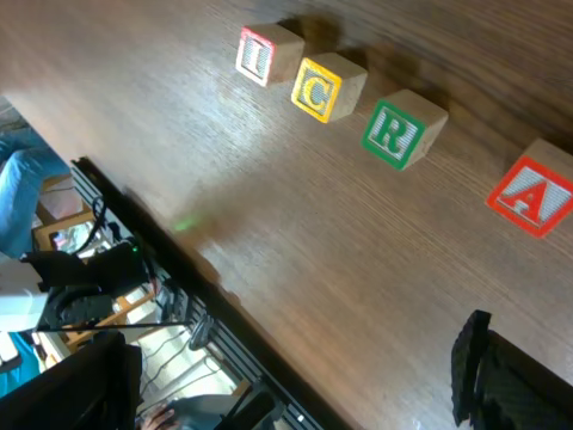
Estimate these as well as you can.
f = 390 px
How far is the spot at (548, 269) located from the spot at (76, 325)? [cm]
47 centimetres

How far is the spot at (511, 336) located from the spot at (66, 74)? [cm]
58 centimetres

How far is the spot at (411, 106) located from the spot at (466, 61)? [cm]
3 centimetres

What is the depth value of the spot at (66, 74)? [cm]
52 centimetres

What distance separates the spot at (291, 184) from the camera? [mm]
319 millimetres

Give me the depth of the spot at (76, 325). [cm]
46 centimetres

